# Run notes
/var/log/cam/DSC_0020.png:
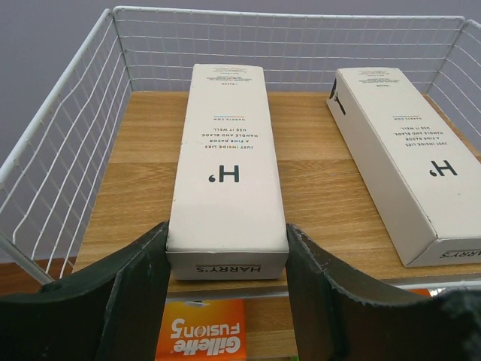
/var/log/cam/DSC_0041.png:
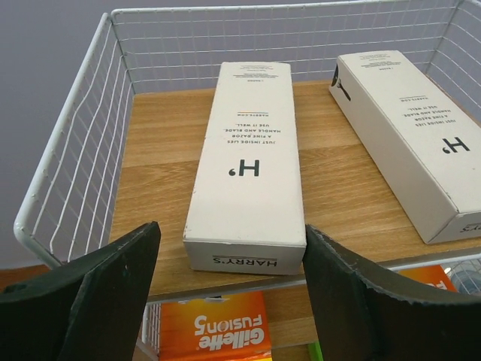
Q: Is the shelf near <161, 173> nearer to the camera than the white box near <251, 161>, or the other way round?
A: The white box
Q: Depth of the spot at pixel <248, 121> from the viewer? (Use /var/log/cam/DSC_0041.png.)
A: 18.0 centimetres
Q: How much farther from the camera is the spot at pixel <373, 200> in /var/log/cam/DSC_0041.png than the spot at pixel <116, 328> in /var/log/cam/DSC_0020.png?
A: 11.0 centimetres
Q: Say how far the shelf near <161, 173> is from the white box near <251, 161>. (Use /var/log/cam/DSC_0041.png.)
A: 7.6 centimetres
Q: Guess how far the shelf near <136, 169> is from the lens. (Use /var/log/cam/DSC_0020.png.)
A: 20.2 centimetres
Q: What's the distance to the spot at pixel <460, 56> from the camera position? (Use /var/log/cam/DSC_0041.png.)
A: 25.6 centimetres
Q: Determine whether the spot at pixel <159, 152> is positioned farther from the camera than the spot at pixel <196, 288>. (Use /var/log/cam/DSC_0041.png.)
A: Yes
